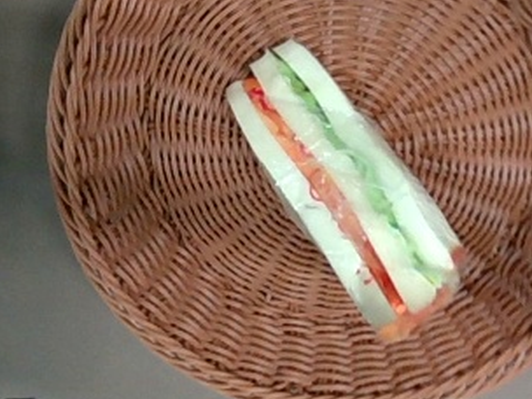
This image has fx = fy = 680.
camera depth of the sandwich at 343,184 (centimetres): 29.3
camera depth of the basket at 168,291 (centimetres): 38.1
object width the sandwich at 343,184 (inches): 2.0
